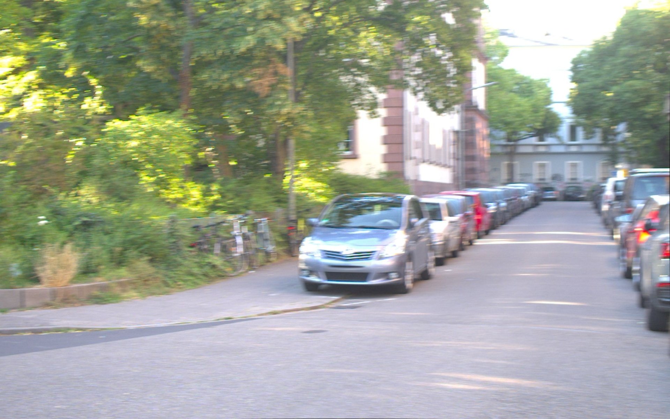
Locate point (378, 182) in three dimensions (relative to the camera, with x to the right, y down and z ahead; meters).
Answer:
(1.75, -0.89, 45.91)

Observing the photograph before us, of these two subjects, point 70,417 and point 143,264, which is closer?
point 70,417

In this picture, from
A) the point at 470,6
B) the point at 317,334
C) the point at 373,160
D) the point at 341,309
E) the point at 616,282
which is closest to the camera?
the point at 317,334

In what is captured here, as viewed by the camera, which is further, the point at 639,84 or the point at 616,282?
the point at 639,84

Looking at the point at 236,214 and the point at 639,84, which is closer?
the point at 236,214

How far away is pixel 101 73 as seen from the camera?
84.5 ft

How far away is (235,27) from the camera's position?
79.3 feet

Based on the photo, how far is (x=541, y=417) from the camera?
8.81 m

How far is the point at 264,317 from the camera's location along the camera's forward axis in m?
16.4

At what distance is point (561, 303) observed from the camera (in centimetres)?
1781

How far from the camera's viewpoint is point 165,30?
78.8ft

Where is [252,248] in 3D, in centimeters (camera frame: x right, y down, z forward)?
(-155, 84, 2318)

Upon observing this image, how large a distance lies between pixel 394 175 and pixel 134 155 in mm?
24836

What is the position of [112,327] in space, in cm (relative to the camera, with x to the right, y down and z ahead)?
(-281, 155, 1524)

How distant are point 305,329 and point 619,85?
58345 mm

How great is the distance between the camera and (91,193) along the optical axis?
2121cm

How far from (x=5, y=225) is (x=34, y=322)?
3.17 meters

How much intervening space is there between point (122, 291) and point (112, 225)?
1863 mm

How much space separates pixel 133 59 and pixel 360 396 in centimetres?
1831

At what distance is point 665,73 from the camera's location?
75549 millimetres

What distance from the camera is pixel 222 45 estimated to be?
24008 millimetres

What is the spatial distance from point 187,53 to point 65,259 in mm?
11635

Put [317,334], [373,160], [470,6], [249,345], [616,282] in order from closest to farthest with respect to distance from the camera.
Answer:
[249,345] < [317,334] < [616,282] < [470,6] < [373,160]
